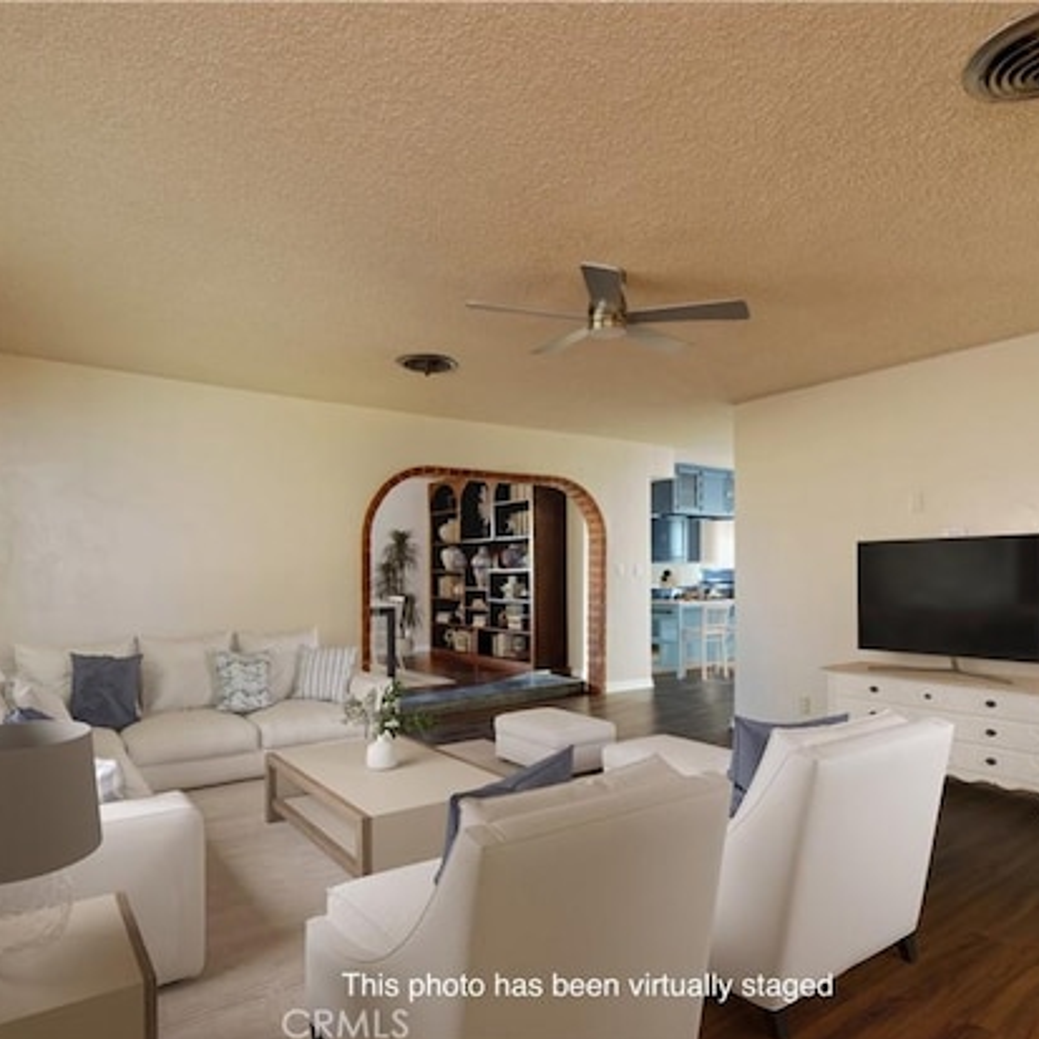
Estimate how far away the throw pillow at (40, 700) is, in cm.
365.2
